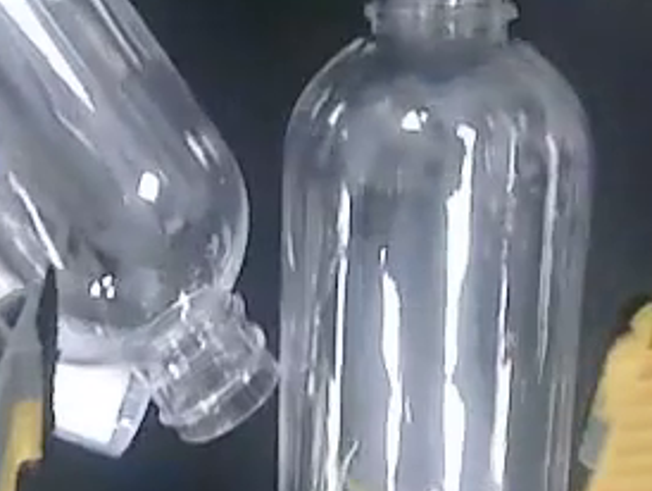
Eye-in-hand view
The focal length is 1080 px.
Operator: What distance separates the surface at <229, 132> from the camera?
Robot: 18 cm
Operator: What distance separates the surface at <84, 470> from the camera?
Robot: 19 cm
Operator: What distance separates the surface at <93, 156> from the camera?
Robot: 15 cm
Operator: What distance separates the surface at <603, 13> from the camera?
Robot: 18 cm
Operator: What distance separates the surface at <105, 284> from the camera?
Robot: 16 cm
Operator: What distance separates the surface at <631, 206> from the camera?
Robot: 19 cm
